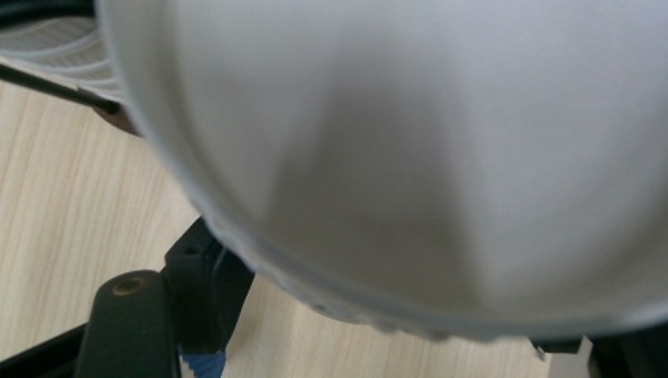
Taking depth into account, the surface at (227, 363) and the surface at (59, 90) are 176 millimetres apart.
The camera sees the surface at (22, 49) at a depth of 105 millimetres.
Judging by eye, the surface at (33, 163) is 207 millimetres from the camera.
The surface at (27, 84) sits 146 millimetres from the camera.
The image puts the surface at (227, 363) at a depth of 211 millimetres.
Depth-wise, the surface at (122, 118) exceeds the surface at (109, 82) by 60 millimetres.
